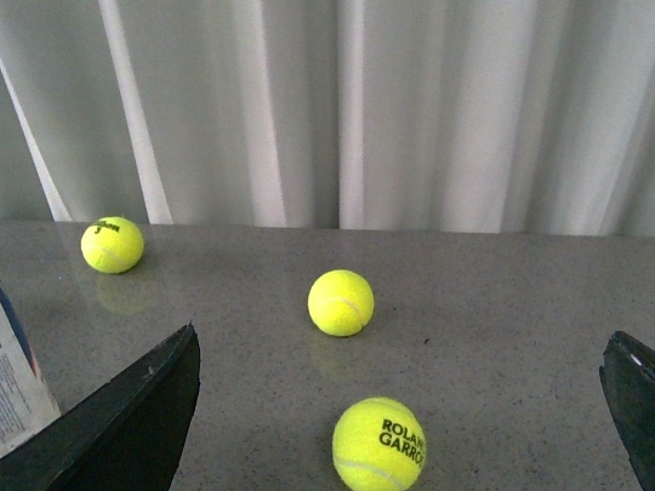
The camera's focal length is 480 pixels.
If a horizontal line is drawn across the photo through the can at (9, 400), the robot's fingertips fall above it.
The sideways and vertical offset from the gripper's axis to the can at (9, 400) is 8.9 inches to the left and 6.8 inches down.
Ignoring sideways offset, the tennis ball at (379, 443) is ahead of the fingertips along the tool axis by 5.4 inches.
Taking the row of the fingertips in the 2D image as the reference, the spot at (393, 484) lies below it.
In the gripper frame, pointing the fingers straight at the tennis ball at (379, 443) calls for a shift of 0.4 inches to the right and 8.5 inches down.
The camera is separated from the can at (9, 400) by 11.8 inches.
